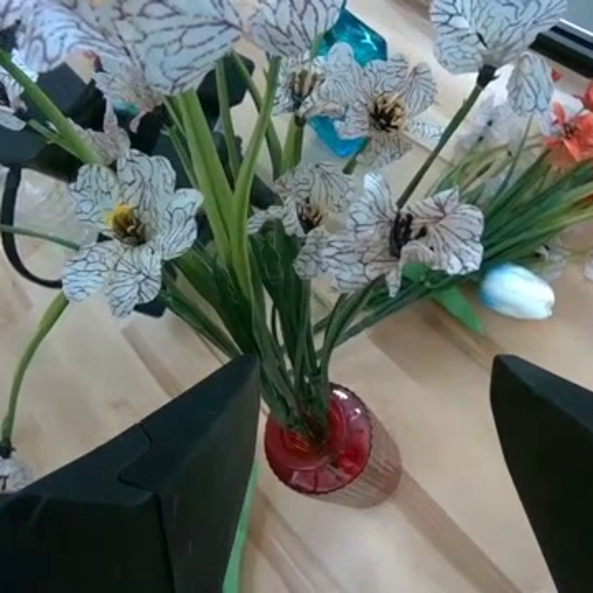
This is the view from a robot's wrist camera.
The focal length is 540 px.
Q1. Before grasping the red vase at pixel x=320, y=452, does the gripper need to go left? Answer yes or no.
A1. Yes.

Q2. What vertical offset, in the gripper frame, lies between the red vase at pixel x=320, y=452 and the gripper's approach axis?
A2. Down 9.1 centimeters.

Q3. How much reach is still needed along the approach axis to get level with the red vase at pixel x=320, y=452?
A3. 9.7 centimeters.

